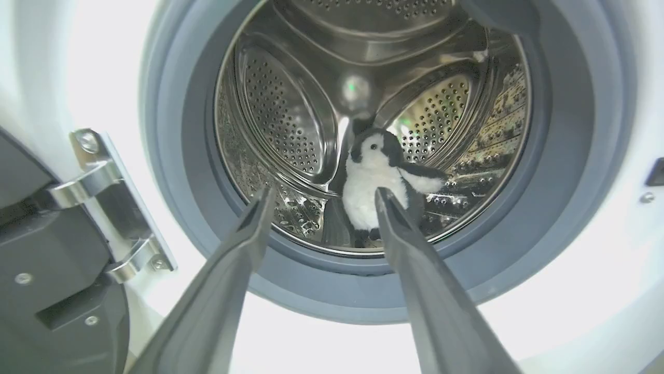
how far between the surface at (542, 238) and the grey gasket at (179, 156)
I need it in cm. Approx. 28.5 cm
Tell me the distance from the camera to the grey gasket at (179, 156). I need it in cm. Approx. 18.7 cm
I'm wondering how far the surface at (152, 262) is from the surface at (147, 215). I need it in cm. Approx. 5.7 cm
Give an estimate of the distance between the surface at (184, 200) and the surface at (171, 294). I need it in cm. Approx. 12.3 cm
